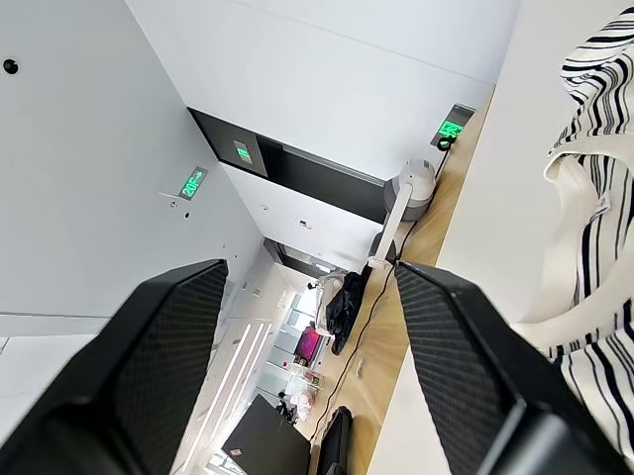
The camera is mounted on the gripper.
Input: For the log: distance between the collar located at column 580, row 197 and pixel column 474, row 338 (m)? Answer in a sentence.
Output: Going straight from the collar located at column 580, row 197 to pixel column 474, row 338 covers 0.199 metres.
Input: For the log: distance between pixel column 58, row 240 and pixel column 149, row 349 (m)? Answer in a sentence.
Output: Going straight from pixel column 58, row 240 to pixel column 149, row 349 covers 2.267 metres.
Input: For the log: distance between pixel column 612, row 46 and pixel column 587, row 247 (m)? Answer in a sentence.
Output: Going straight from pixel column 612, row 46 to pixel column 587, row 247 covers 0.149 metres.
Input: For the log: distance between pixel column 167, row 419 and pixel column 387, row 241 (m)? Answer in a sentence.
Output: Going straight from pixel column 167, row 419 to pixel column 387, row 241 covers 0.670 metres.
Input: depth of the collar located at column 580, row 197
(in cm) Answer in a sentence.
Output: The camera is separated from the collar located at column 580, row 197 by 19.3 centimetres.
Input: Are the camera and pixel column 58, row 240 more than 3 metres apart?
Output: no
